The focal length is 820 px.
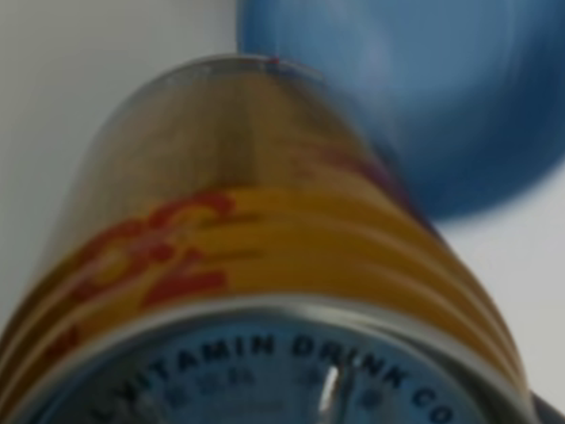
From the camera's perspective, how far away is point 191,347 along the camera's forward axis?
84mm

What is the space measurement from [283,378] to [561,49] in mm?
230

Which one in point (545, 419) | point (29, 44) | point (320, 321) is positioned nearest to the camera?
point (320, 321)

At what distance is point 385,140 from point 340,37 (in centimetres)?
3.9

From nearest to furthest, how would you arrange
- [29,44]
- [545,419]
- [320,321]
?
1. [320,321]
2. [545,419]
3. [29,44]

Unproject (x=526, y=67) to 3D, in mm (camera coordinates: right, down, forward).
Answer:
(83, -49, 290)

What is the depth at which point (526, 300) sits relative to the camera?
322 mm

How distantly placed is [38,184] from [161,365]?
0.732ft

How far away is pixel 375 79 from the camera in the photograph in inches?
11.46

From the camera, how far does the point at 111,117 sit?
0.934ft

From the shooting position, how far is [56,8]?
0.919 feet

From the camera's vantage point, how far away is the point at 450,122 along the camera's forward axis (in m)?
0.293

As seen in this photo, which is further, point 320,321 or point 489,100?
point 489,100

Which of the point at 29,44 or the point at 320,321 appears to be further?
the point at 29,44

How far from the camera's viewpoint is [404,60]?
29.1cm

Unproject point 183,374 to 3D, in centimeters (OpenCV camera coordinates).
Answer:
(-1.0, 1.7, 8.4)

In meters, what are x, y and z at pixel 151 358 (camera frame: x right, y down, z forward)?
(-0.013, 0.015, 0.084)

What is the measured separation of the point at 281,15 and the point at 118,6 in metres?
0.055

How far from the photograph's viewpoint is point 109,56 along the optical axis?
285mm

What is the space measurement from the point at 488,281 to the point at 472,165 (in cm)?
5.2

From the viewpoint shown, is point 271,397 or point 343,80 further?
point 343,80

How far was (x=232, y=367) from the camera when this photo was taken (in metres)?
0.085
